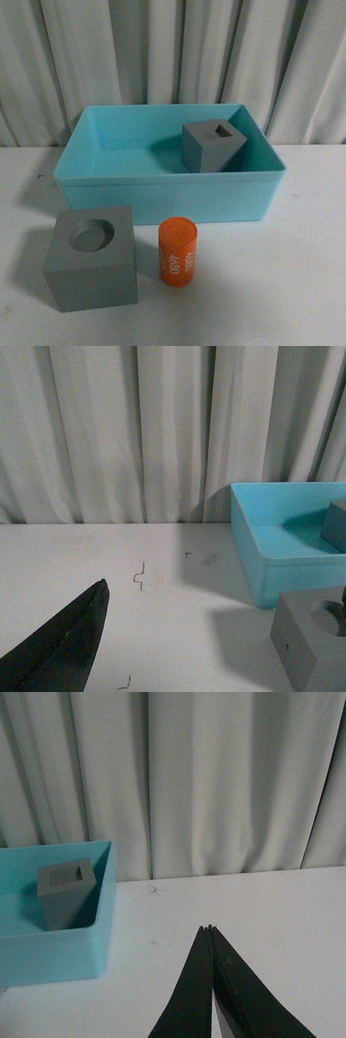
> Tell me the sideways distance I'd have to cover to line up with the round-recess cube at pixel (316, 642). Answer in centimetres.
11.5 centimeters to the right to line up with the round-recess cube at pixel (316, 642).
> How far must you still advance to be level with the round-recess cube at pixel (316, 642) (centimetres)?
About 11.1 centimeters, forward only.
